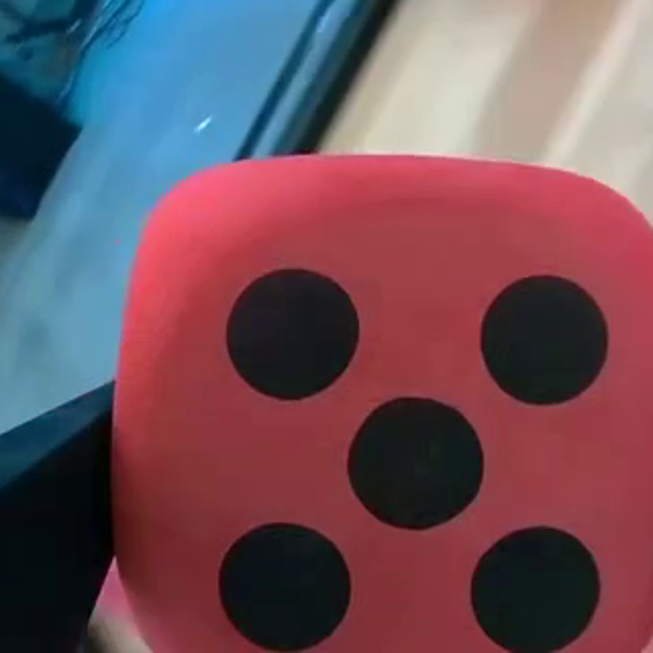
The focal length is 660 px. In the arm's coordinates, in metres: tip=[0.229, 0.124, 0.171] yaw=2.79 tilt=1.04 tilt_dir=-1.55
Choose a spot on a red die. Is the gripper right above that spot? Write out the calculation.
Red die: pixel (405, 429)
Spot straight below the gripper: (382, 407)
Gap right in the image ≈ 0.012 m
Gap up in the image ≈ -0.013 m
Image right, in the arm's axes = (cos(yaw), sin(yaw)) = (cos(2.79), sin(2.79)) = (-0.939, 0.344)
Image up, in the arm's axes = (-sin(yaw), cos(yaw)) = (-0.344, -0.939)
Move = gap right · image right + gap up · image up = 0.012 · (-0.939, 0.344) + (-0.013) · (-0.344, -0.939) = (-0.007, 0.016) m
New position = tip + move = (0.229, 0.124) + (-0.007, 0.016) = (0.222, 0.140) m
Length of the move = √((-0.007)² + 0.016²) = 0.017 m
Lined up (within 0.02 m)? 0.017 < 0.02, so yes
